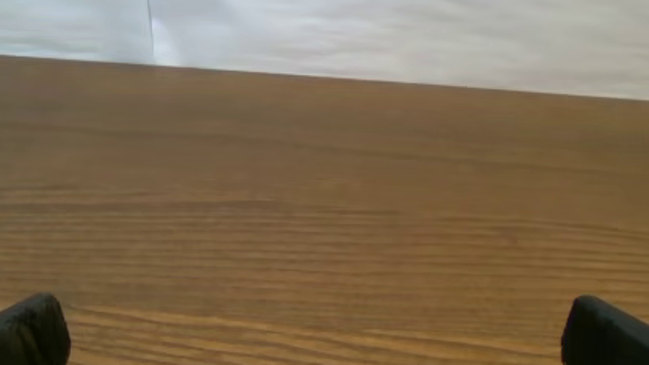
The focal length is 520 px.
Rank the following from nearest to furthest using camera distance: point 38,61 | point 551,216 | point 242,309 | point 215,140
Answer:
point 242,309
point 551,216
point 215,140
point 38,61

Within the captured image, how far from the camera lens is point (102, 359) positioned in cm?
28.7

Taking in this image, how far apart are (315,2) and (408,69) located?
0.137m

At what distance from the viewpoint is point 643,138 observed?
54.3 centimetres

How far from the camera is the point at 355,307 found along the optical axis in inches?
13.02

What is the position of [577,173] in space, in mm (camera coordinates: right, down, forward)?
(234, -9, 479)

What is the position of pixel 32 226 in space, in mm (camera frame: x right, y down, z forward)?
(-217, 32, 375)

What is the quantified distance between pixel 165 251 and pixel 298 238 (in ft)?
0.313

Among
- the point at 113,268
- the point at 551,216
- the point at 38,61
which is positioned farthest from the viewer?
the point at 38,61

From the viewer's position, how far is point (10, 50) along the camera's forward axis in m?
0.637

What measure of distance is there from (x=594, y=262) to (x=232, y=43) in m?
0.449

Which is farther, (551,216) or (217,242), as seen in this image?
(551,216)

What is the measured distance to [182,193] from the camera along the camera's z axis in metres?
0.419

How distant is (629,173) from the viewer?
485 millimetres

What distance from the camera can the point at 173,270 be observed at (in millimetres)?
347

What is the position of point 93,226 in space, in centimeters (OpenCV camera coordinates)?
(-17.2, 3.3, 37.9)

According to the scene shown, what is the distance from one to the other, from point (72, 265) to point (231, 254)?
0.106 metres

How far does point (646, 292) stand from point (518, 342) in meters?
0.114

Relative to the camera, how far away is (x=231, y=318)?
31.6 centimetres

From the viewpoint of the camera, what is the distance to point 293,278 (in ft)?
1.142

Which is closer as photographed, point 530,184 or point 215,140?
point 530,184

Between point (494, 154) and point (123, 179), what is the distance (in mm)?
343

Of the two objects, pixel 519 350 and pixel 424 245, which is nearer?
pixel 519 350
